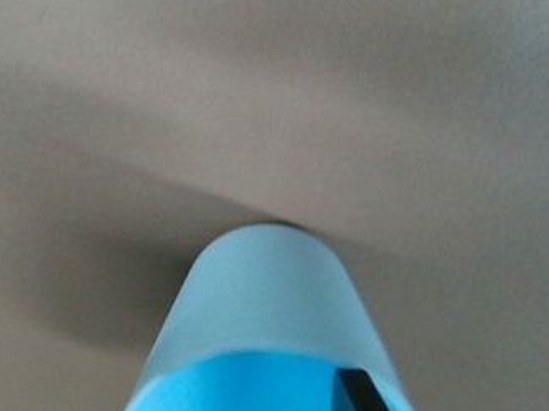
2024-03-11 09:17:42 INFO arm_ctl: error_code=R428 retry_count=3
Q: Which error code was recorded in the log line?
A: R428
Q: If the end effector wanted to touch the cup seen at x=269, y=302, how should it shift along each of its own axes? (in millimeters) Reply in plain English.
A: Move 33 mm right, 25 mm up and 3 mm forward.
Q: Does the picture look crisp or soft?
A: Soft and slightly blurry
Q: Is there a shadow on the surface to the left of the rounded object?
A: Yes, there is.
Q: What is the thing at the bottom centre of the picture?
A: It is a light blue, rounded object that looks like a cup.
